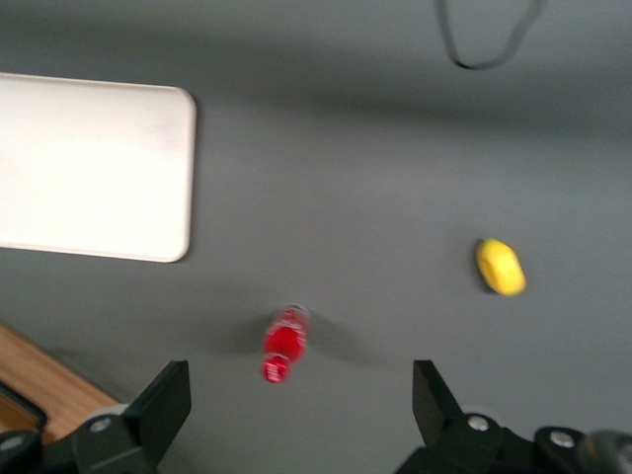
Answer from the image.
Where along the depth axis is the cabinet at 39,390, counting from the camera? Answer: 57.0 cm.
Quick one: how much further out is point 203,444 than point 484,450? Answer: 56.0 cm.
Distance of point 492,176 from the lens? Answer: 58.2 cm.
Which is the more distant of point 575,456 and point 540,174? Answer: Point 540,174.
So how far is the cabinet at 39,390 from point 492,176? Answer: 76.1 cm.
